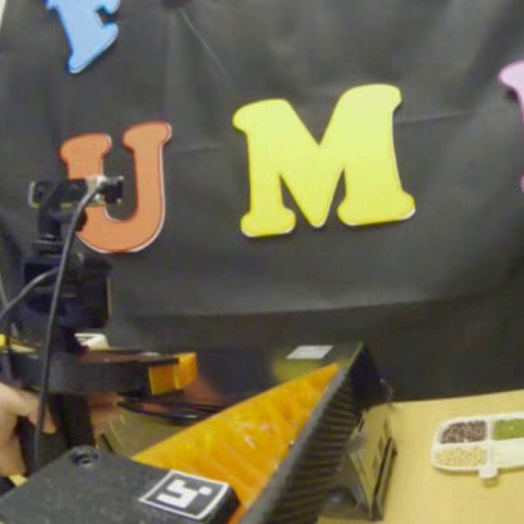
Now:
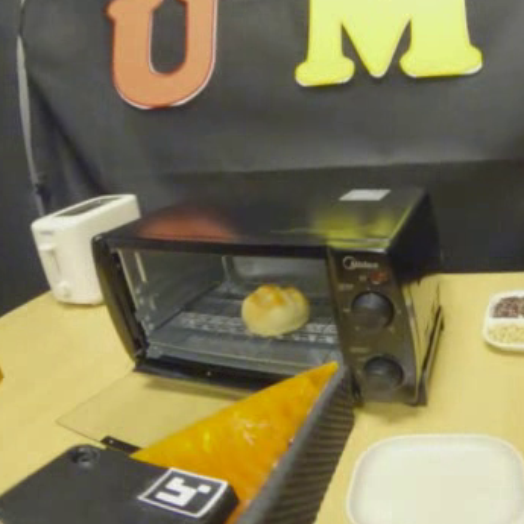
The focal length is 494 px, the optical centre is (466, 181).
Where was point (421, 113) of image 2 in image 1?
[362, 257]
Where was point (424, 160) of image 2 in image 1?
[369, 302]
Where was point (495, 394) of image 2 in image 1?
[442, 508]
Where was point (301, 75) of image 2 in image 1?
[246, 226]
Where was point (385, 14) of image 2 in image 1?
[319, 164]
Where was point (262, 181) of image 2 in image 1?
[221, 323]
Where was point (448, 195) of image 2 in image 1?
[393, 333]
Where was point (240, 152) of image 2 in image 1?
[198, 296]
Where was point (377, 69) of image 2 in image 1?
[316, 219]
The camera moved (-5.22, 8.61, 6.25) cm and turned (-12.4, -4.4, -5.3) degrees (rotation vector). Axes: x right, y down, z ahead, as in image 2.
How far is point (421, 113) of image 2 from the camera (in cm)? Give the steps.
In image 1: (362, 257)
Lens distortion: too large to triangulate
Depth ≈ 91.5 cm
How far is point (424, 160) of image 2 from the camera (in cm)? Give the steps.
In image 1: (369, 302)
Lens distortion: too large to triangulate
Depth ≈ 92.1 cm
